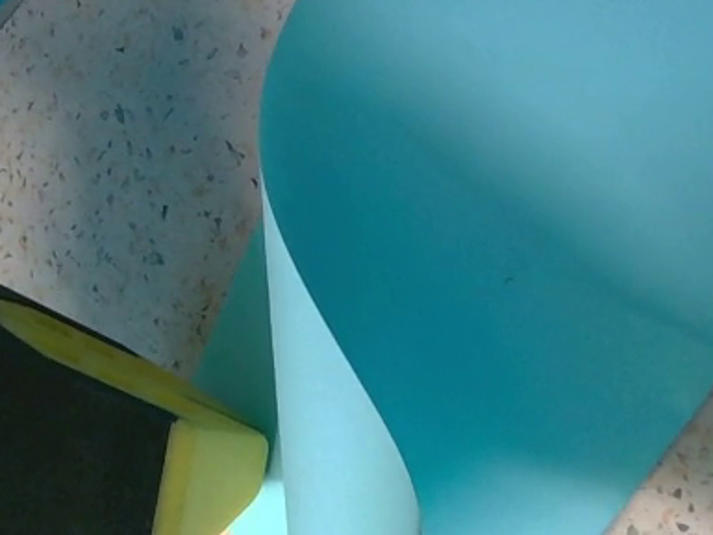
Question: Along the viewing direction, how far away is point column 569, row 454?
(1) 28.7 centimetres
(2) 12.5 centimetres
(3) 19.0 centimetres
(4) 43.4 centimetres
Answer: 2

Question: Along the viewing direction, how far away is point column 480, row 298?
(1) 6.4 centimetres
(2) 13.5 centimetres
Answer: 2

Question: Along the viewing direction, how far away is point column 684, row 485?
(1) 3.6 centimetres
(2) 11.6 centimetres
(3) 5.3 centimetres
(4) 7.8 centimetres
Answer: 2

